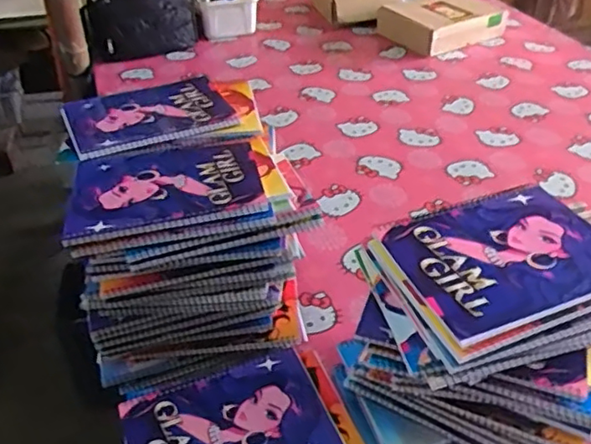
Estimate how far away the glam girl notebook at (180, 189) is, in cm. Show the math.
Endpoints: (67, 205), (272, 168)
Real size ≈ 22.3 cm
Size in the image = √((272 - 67)² + (205 - 168)²) = 208 px
Focal length ≈ 590 px
Depth = focal length × real size / size in the image = 590 × 22.3 / 208 = 63.3 cm
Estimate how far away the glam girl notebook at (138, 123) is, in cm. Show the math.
Endpoints: (68, 134), (226, 100)
Real size ≈ 20.9 cm
Size in the image = √((226 - 68)² + (134 - 100)²) = 162 px
Depth = focal length × real size / size in the image = 590 × 20.9 / 162 = 76.1 cm
